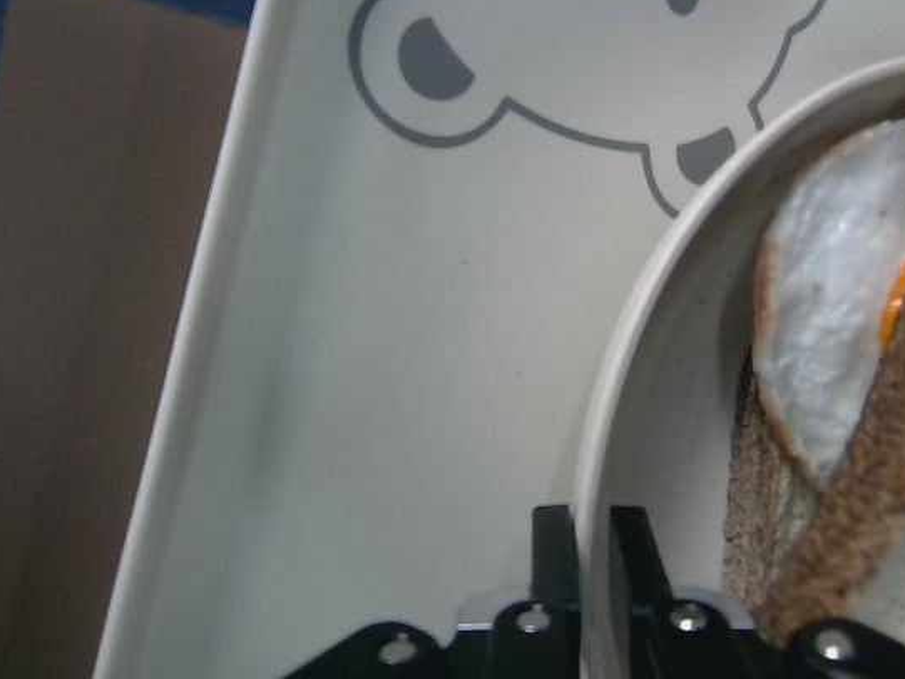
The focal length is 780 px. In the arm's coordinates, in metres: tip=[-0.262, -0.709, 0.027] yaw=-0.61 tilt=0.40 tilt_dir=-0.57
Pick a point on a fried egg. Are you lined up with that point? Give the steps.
Fried egg: at (842, 280)
Going straight down, the gripper lands at: (540, 513)
Offset right in the image: about 0.047 m
Offset up in the image: about 0.057 m
Image right, in the arm's axes = (cos(yaw), sin(yaw)) = (cos(-0.61), sin(-0.61)) = (0.820, -0.573)
Image up, in the arm's axes = (-sin(yaw), cos(yaw)) = (0.573, 0.820)
Move = offset right * image right + offset up * image up = 0.047 * (0.820, -0.573) + 0.057 * (0.573, 0.820) = (0.071, 0.020) m
Target = tip + move = (-0.262, -0.709) + (0.071, 0.020) = (-0.191, -0.689) m
Length of the move = sqrt(0.071^2 + 0.020^2) = 0.074 m
Lined up (within 0.02 m)? 0.074 >= 0.02, so no
